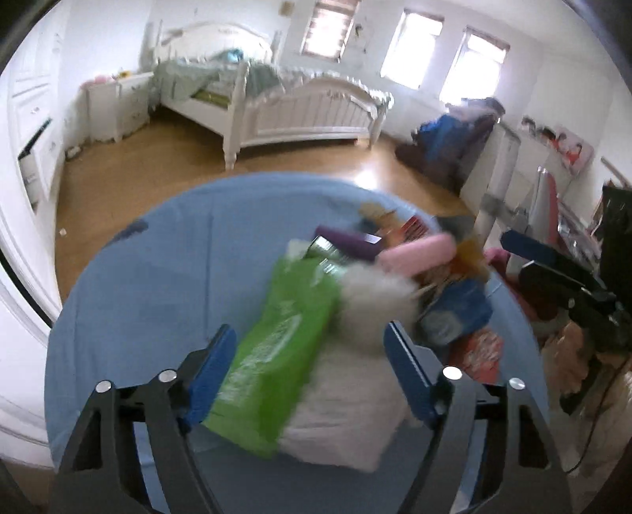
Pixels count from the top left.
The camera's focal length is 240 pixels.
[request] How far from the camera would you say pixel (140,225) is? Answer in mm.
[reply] 199 mm
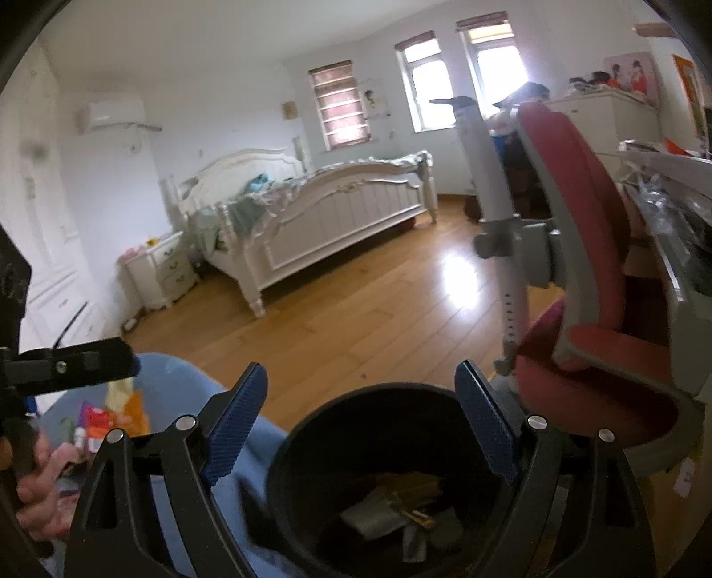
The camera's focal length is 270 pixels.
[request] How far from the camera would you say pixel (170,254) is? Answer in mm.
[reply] 2223 mm
